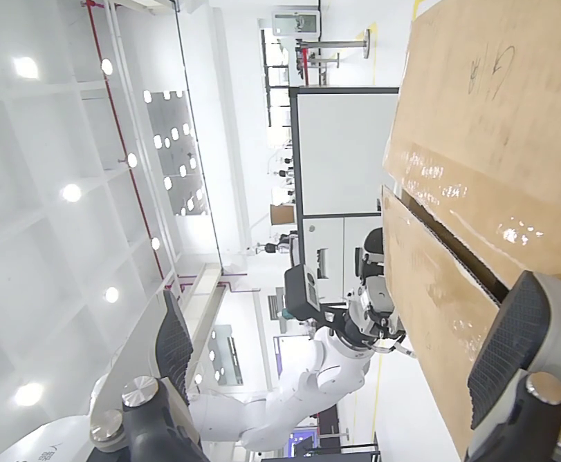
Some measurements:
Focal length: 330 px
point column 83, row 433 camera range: 44.4 cm
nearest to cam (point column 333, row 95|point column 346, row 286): point column 333, row 95
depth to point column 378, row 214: 102.3 cm
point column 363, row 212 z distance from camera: 102.4 cm
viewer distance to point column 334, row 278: 114.1 cm
